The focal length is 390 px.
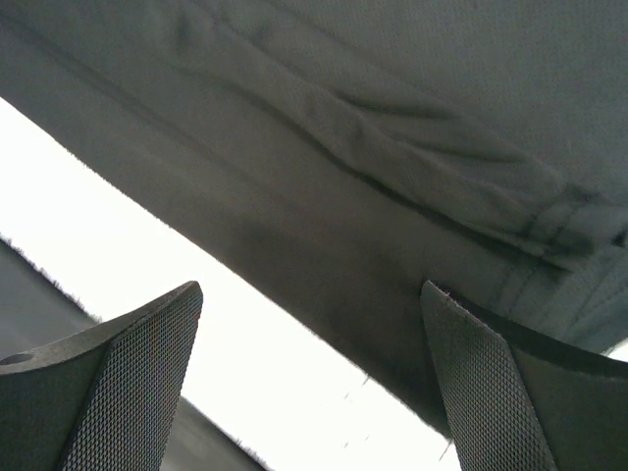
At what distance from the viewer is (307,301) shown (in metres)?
0.164

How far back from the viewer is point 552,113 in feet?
0.378

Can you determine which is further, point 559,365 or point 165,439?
point 165,439

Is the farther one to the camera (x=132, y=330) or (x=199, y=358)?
(x=199, y=358)

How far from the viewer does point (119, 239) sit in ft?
0.655

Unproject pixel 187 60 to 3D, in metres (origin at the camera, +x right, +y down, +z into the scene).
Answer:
(-0.050, -0.070, 0.150)

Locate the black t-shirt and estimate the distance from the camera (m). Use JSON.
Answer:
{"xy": [392, 118], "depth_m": 0.130}

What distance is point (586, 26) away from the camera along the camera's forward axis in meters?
0.108

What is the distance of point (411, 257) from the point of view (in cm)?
14.2

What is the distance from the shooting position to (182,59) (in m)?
0.151

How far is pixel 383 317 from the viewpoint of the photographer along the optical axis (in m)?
0.153

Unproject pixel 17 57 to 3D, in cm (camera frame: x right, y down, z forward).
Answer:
(-13.8, -8.5, 17.8)

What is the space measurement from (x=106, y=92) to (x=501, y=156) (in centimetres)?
16.4

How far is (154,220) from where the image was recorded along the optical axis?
0.188m

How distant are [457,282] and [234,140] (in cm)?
10.1

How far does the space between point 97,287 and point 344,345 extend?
0.146 meters

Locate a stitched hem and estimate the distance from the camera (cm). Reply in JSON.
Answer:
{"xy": [551, 286], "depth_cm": 12.6}

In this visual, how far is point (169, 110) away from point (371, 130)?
8.8 centimetres

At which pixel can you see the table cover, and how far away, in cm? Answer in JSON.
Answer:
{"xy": [224, 190], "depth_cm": 16.1}
